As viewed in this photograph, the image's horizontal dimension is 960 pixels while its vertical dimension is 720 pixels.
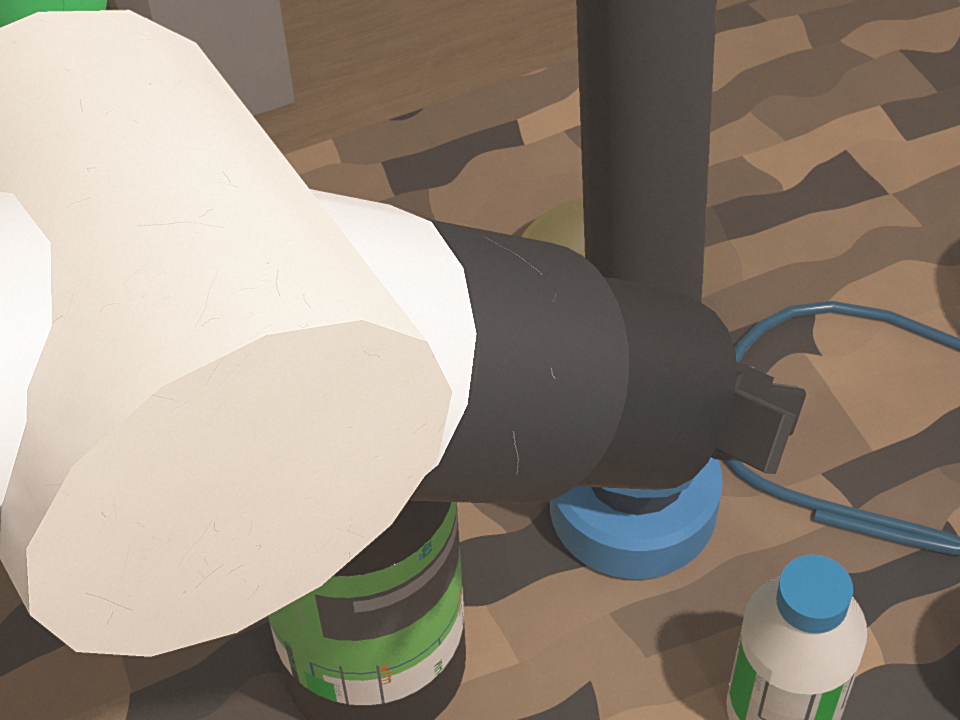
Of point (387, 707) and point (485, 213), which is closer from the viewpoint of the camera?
point (387, 707)

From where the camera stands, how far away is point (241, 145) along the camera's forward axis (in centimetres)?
37.6

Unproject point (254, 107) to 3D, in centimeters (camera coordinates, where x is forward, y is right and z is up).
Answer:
(211.6, -27.9, 31.3)

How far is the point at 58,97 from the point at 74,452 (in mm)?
87

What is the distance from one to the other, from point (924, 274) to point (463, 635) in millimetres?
349

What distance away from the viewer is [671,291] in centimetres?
51.4

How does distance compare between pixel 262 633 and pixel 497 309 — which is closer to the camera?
pixel 497 309

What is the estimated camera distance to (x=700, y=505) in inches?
32.41

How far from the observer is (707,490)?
828 millimetres

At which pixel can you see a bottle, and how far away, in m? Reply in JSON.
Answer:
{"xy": [798, 645], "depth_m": 0.712}

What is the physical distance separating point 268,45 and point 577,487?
1331 millimetres

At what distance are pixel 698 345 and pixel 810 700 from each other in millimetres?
296

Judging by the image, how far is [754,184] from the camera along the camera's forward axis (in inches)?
39.11

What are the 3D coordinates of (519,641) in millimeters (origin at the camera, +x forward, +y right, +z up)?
(821, 19, -135)

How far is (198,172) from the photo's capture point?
0.359 metres

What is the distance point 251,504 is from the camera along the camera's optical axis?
1.200 feet

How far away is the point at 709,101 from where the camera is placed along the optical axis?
24.53 inches

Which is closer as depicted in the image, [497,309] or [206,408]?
[206,408]
